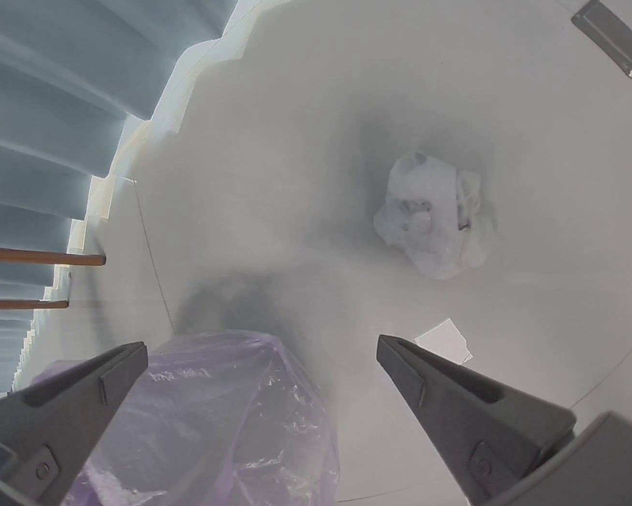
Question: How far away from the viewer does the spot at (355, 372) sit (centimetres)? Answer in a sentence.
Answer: In camera coordinates, the spot at (355, 372) has a depth of 27.2 centimetres.

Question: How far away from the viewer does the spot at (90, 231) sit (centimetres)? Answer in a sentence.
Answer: In camera coordinates, the spot at (90, 231) has a depth of 52.8 centimetres.

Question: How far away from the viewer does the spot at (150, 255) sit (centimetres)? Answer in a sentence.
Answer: In camera coordinates, the spot at (150, 255) has a depth of 41.0 centimetres.

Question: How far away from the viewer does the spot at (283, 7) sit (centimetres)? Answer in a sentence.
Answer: In camera coordinates, the spot at (283, 7) has a depth of 34.1 centimetres.

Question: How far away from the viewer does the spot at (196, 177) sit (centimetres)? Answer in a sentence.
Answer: In camera coordinates, the spot at (196, 177) has a depth of 38.0 centimetres.

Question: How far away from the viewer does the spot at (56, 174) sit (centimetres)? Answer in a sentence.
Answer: In camera coordinates, the spot at (56, 174) has a depth of 39.0 centimetres.

